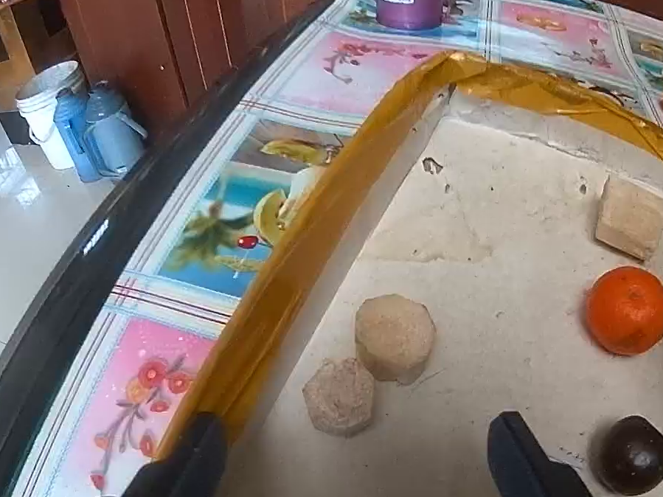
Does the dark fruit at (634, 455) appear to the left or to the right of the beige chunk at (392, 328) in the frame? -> Right
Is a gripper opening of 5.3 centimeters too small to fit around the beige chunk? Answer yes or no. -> No
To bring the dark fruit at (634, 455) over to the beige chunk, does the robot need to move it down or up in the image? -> Up
